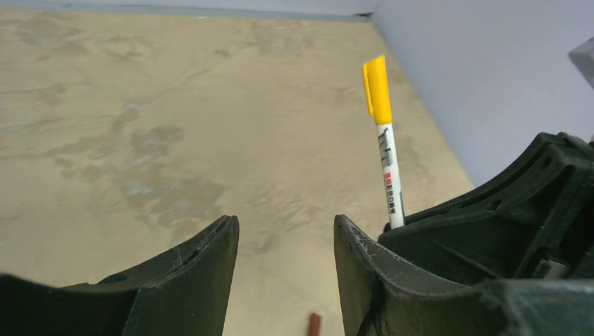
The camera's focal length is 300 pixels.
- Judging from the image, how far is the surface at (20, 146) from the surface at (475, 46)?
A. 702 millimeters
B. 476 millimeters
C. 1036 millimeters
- A
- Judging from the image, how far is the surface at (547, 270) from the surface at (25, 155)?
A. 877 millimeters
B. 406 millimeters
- B
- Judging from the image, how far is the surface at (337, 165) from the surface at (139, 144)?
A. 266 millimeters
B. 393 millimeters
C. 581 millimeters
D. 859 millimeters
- A
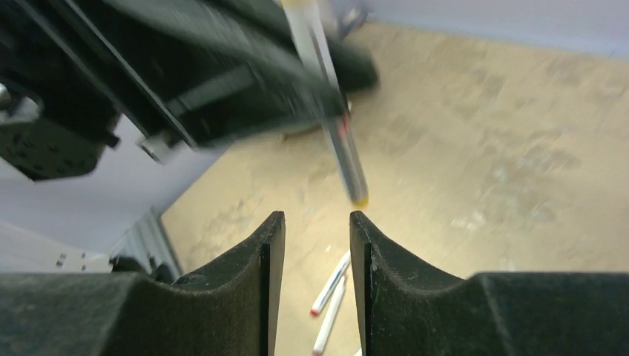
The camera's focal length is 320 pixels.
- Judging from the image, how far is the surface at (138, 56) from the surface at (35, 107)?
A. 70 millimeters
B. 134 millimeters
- B
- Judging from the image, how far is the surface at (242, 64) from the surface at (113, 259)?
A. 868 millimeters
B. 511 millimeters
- B
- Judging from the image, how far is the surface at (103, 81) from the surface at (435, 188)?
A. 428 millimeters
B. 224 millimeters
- A
